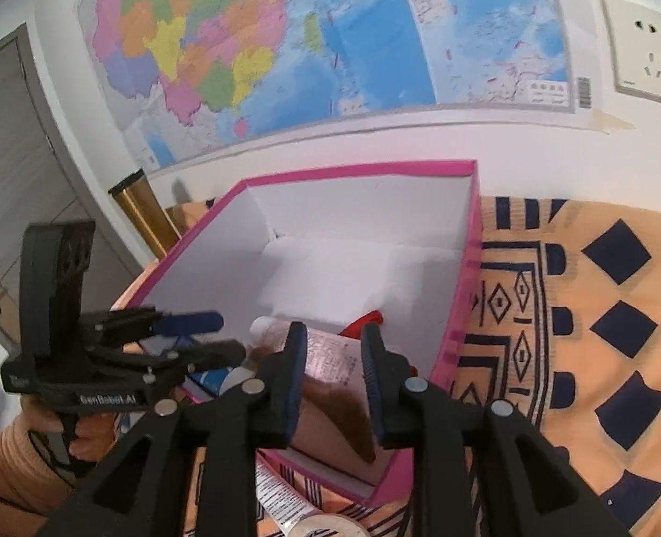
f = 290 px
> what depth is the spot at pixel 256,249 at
approx. 39.9 centimetres
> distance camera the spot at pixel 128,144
approx. 59.4 centimetres
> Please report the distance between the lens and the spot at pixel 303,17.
approx. 20.9 centimetres
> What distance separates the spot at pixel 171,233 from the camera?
approx. 53.1 centimetres
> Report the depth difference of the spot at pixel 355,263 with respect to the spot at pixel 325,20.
approx. 12.2 centimetres
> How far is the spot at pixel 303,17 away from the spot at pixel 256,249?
approx. 30.6 centimetres
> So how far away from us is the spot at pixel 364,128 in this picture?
approx. 28.1 centimetres
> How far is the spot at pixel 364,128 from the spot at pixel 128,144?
approx. 69.8 centimetres
